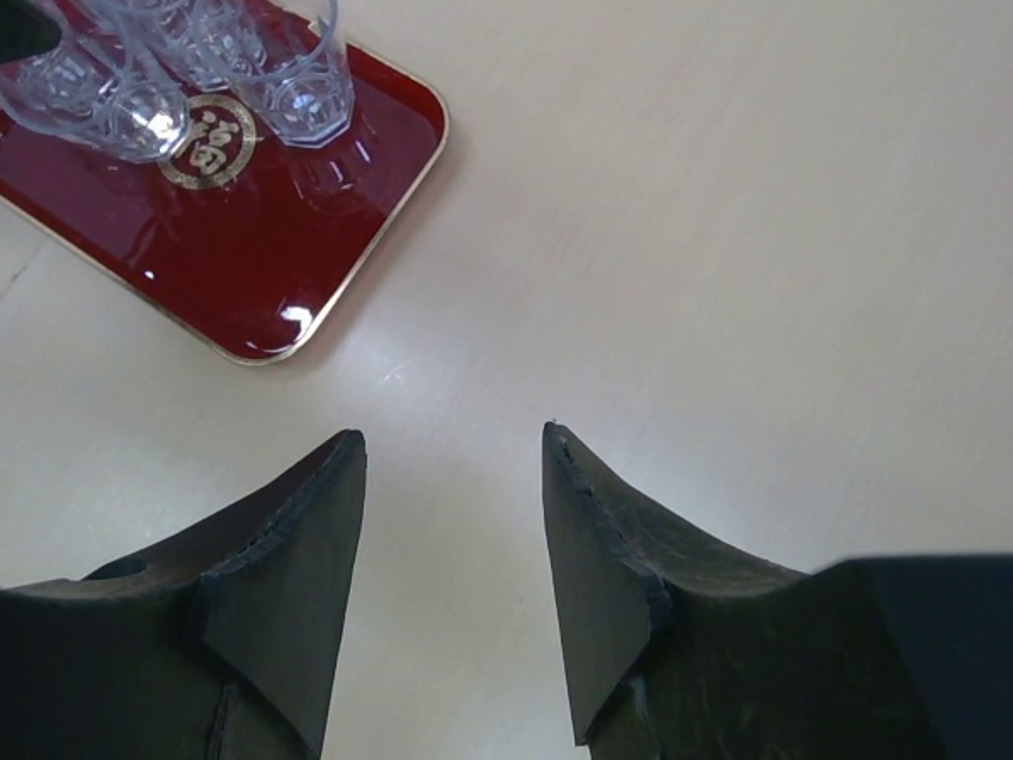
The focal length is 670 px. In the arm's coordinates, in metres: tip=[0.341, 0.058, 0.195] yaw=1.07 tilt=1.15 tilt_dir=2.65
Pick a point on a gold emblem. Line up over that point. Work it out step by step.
Gold emblem: pixel (218, 148)
Where the gripper would land: (480, 495)
Error right in the image ~ -0.136 m
Error up in the image ~ 0.180 m
Image right, in the arm's axes = (cos(yaw), sin(yaw)) = (cos(1.07), sin(1.07)) = (0.480, 0.877)
Image up, in the arm's axes = (-sin(yaw), cos(yaw)) = (-0.877, 0.480)
Move = error right * image right + error up * image up = -0.136 * (0.480, 0.877) + 0.180 * (-0.877, 0.480) = (-0.223, -0.033) m
New position = tip + move = (0.341, 0.058) + (-0.223, -0.033) = (0.118, 0.025) m
Distance to move = sqrt((-0.223)**2 + (-0.033)**2) = 0.225 m
Lined up before the move (within 0.02 m)? 0.225 >= 0.02, so no
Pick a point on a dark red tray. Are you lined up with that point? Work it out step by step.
Dark red tray: pixel (247, 240)
Where the gripper would land: (480, 495)
Error right in the image ~ -0.117 m
Error up in the image ~ 0.128 m
Image right, in the arm's axes = (cos(yaw), sin(yaw)) = (cos(1.07), sin(1.07)) = (0.480, 0.877)
Image up, in the arm's axes = (-sin(yaw), cos(yaw)) = (-0.877, 0.480)
Move = error right * image right + error up * image up = -0.117 * (0.480, 0.877) + 0.128 * (-0.877, 0.480) = (-0.168, -0.041) m
New position = tip + move = (0.341, 0.058) + (-0.168, -0.041) = (0.173, 0.017) m
Distance to move = sqrt((-0.168)**2 + (-0.041)**2) = 0.173 m
Lined up (within 0.02 m)? 0.173 >= 0.02, so no
